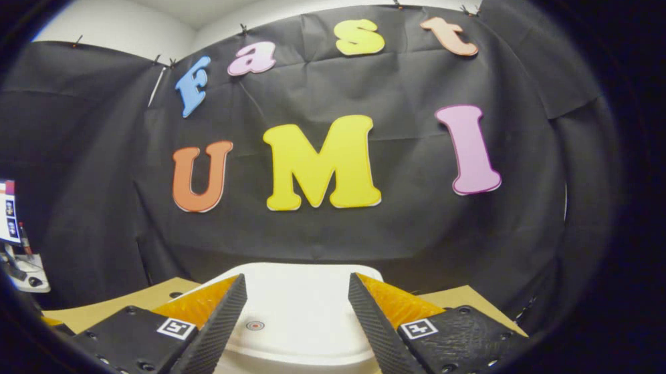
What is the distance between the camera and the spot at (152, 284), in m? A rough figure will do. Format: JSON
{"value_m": 0.71}

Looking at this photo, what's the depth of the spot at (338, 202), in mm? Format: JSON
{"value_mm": 630}

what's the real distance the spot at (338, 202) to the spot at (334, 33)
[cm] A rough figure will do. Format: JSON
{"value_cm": 77}

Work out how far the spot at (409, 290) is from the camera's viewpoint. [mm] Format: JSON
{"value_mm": 579}

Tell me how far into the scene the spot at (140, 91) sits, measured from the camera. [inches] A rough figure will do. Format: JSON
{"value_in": 29}

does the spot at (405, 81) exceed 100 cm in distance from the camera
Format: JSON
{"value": false}

